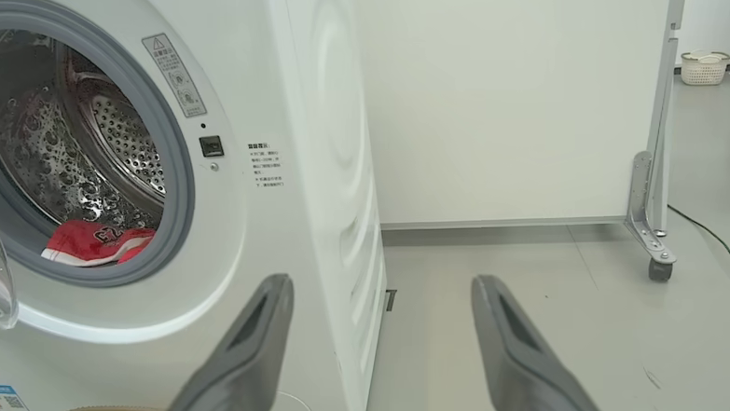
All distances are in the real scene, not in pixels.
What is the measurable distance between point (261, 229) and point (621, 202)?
3.023 ft

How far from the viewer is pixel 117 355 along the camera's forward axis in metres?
0.598

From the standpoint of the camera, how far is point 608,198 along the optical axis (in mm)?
1086

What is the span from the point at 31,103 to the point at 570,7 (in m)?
0.916

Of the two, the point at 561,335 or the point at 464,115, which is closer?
the point at 561,335

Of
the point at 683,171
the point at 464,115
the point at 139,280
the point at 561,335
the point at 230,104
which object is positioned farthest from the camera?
the point at 683,171

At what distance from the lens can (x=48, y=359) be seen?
61.7cm

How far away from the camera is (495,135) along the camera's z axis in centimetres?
105.3

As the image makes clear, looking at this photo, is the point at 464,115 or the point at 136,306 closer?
the point at 136,306

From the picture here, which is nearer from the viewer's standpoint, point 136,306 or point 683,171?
point 136,306

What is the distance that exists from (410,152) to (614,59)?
1.451ft

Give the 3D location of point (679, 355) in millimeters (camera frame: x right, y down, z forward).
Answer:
(550, 259, 768)

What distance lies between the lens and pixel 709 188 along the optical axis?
1.375 m

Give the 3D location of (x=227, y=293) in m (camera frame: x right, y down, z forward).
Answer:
(-0.164, 0.103, 0.537)

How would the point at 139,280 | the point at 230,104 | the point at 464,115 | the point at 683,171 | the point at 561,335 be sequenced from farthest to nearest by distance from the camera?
the point at 683,171, the point at 464,115, the point at 561,335, the point at 139,280, the point at 230,104

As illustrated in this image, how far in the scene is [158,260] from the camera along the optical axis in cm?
54.8

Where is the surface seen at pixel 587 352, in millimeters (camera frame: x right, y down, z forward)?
(402, 263, 800)

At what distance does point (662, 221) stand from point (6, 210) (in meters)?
1.270

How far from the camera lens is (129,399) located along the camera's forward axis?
24.83 inches

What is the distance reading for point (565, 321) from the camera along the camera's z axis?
2.919 feet

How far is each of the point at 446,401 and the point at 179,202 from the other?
51.4 centimetres

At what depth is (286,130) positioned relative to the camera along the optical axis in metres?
0.455

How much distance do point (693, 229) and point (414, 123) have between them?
77.2 centimetres
